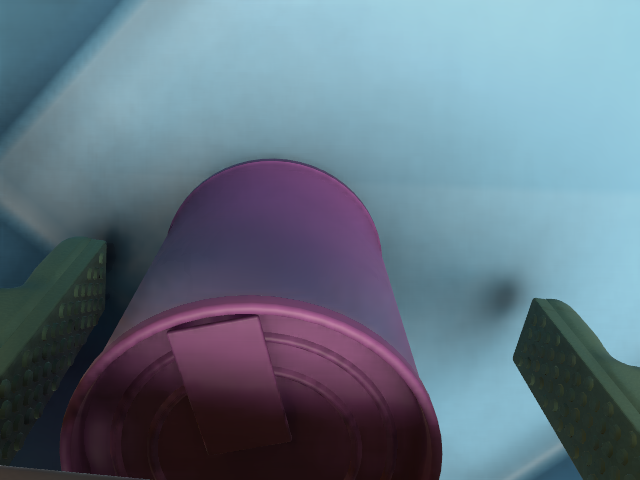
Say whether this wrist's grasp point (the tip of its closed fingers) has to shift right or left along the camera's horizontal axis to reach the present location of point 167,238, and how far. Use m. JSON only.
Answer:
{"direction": "left", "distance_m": 0.035}

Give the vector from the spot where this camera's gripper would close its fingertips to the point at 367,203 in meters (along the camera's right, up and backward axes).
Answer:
(0.013, 0.027, -0.011)

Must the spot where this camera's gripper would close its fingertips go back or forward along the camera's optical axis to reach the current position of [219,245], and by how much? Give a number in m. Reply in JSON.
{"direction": "back", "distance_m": 0.047}

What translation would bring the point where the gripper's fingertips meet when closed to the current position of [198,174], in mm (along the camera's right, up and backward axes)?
(-33, 34, -6)

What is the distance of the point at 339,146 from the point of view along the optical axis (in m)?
0.156

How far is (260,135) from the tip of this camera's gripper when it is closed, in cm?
4.7

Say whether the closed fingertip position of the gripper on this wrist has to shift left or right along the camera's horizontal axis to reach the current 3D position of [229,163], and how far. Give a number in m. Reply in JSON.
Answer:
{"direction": "left", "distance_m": 0.025}

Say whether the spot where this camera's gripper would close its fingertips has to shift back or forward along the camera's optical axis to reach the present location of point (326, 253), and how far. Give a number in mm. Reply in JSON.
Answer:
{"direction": "back", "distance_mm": 45}

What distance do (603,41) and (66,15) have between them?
12.6 centimetres

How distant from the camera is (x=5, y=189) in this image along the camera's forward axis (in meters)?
0.158

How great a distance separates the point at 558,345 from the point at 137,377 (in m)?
0.097

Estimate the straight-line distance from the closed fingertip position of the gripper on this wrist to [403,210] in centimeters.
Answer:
3.6

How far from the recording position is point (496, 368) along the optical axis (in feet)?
0.609

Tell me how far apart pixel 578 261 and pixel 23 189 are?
0.159 metres

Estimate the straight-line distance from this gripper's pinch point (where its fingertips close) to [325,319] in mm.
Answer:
69

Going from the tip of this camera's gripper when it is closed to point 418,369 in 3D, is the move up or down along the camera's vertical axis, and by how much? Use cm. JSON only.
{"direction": "down", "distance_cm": 2.5}

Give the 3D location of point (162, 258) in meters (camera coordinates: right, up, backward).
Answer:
(-0.031, -0.004, -0.116)

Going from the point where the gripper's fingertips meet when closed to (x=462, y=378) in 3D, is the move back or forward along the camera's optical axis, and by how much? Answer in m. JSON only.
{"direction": "forward", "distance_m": 0.035}

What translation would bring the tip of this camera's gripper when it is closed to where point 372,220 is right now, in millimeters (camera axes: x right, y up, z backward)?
(14, 22, -8)

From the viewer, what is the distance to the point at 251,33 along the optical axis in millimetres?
144
